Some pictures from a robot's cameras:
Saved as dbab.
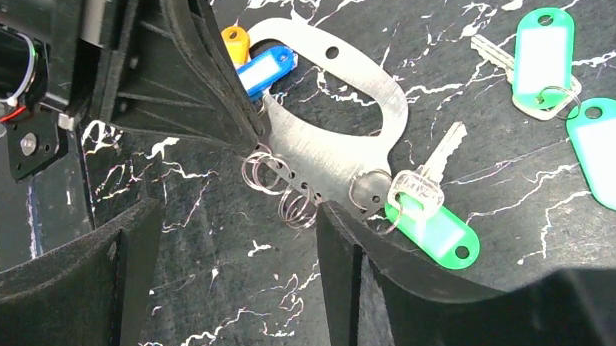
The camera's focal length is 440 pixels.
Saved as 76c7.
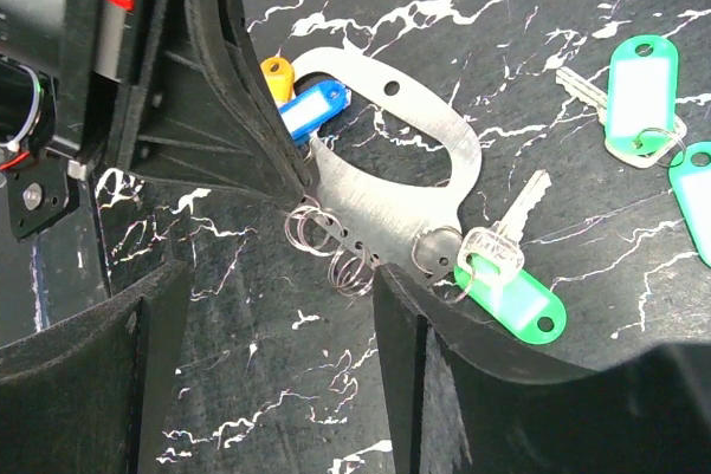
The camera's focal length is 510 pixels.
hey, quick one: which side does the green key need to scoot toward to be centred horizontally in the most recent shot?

Left.

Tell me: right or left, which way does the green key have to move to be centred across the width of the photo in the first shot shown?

Left.

